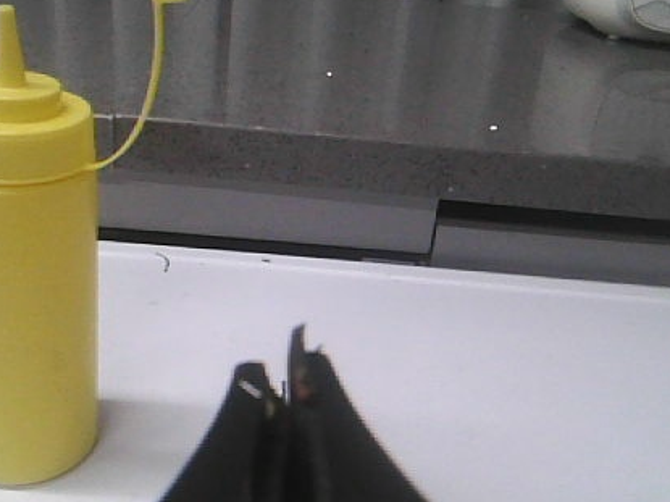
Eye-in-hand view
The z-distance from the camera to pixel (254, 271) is 541 mm.
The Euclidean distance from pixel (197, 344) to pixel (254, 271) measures 96 mm.
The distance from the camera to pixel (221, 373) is 437 mm.
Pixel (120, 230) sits 568 mm from the camera.
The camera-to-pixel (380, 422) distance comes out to 418 mm.
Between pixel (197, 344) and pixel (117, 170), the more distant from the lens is pixel (117, 170).
